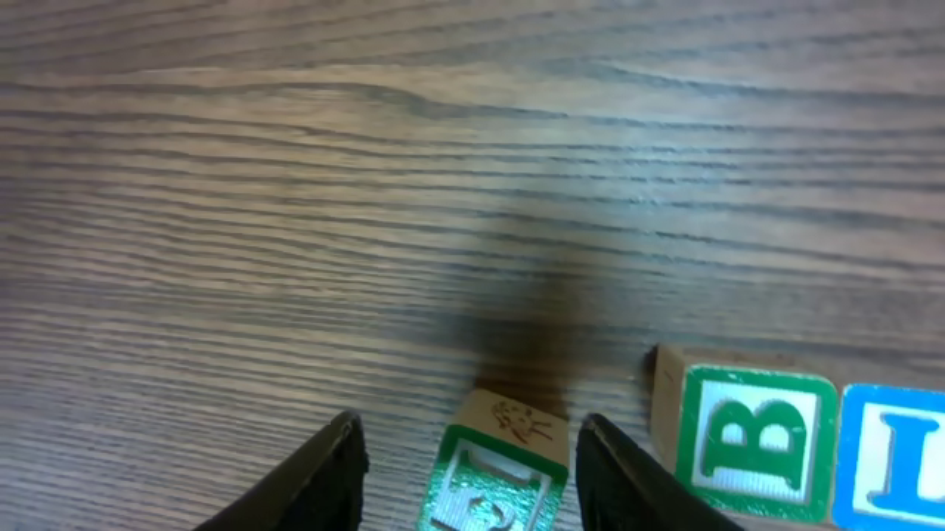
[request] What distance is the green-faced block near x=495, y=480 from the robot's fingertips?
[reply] 15 mm
